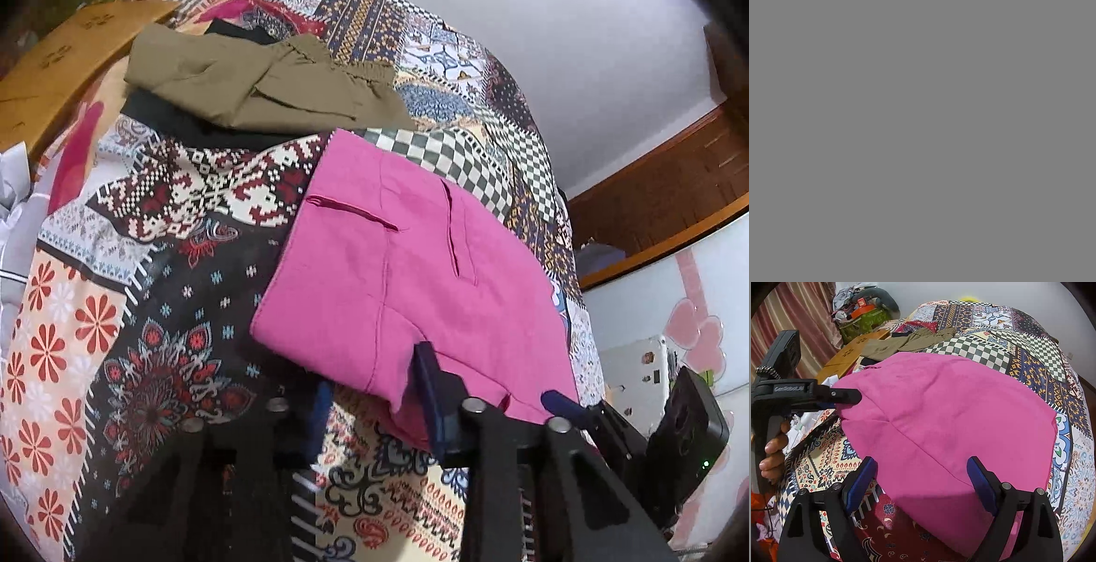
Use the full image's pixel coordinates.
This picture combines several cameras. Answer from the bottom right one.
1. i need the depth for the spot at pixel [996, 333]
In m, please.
0.234 meters
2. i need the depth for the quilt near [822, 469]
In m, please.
0.112 meters
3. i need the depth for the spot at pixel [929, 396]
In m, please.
0.144 meters
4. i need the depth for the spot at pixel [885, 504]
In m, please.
0.087 meters
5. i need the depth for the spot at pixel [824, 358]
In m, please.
1.162 meters
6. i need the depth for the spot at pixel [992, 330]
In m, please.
0.241 meters
